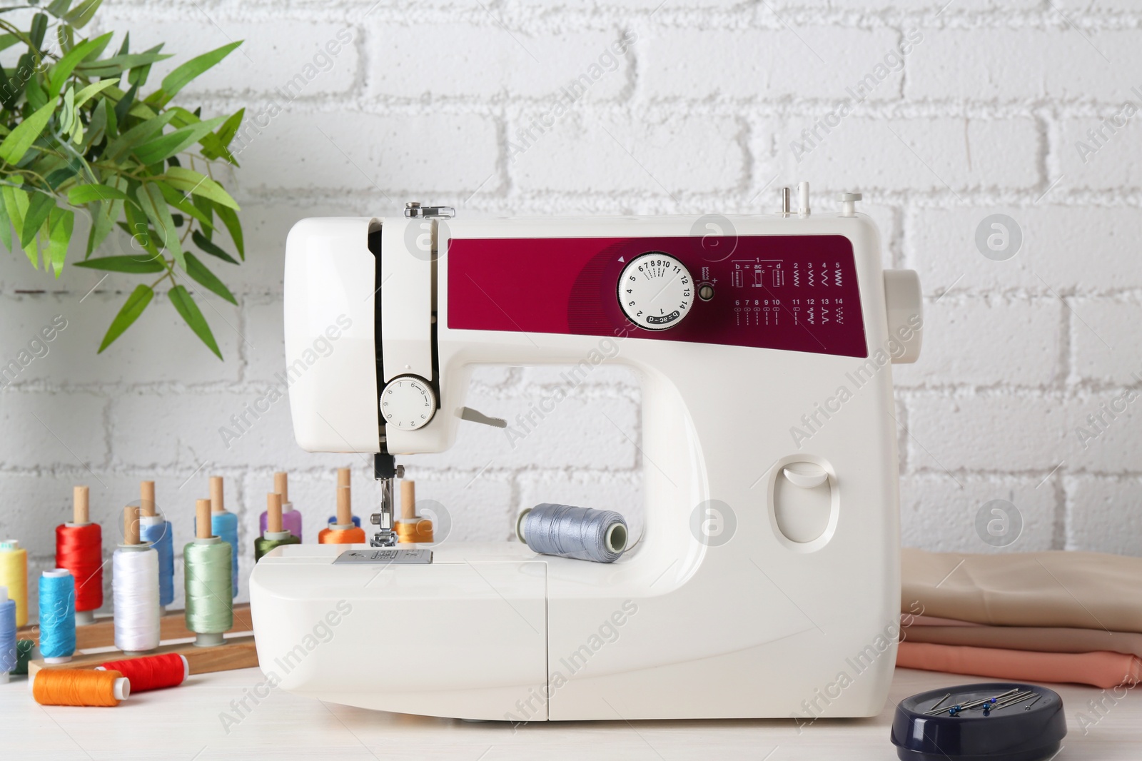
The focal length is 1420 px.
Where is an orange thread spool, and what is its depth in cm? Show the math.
Position in the image: (80, 687)
Endpoints: (32, 686), (130, 688)
Size in pixels = sqrt((130 - 32)^2 + (688 - 686)^2) = 98 px
Physical size ≈ 5.4 cm
Distance from the camera = focal length * physical size / size in pixels = 1420 * 5.4 / 98 = 78.2 cm
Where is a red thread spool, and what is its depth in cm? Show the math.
Position in the image: (83, 561)
Endpoints: (74, 526), (93, 609)
Size in pixels = sqrt((93 - 74)^2 + (609 - 526)^2) = 85 px
Physical size ≈ 5.4 cm
Distance from the camera = focal length * physical size / size in pixels = 1420 * 5.4 / 85 = 90.2 cm
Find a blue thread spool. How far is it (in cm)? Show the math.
Position in the image: (574, 532)
Endpoints: (515, 525), (626, 540)
Size in pixels = sqrt((626 - 515)^2 + (540 - 525)^2) = 112 px
Physical size ≈ 6.4 cm
Distance from the camera = focal length * physical size / size in pixels = 1420 * 6.4 / 112 = 81.1 cm
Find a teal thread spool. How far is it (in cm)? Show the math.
Position in the image: (208, 582)
Endpoints: (203, 500), (211, 646)
Size in pixels = sqrt((211 - 203)^2 + (646 - 500)^2) = 146 px
Physical size ≈ 8.8 cm
Distance from the camera = focal length * physical size / size in pixels = 1420 * 8.8 / 146 = 85.6 cm
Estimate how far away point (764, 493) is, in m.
0.774
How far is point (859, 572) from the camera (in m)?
0.769
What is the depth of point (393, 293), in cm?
78.2
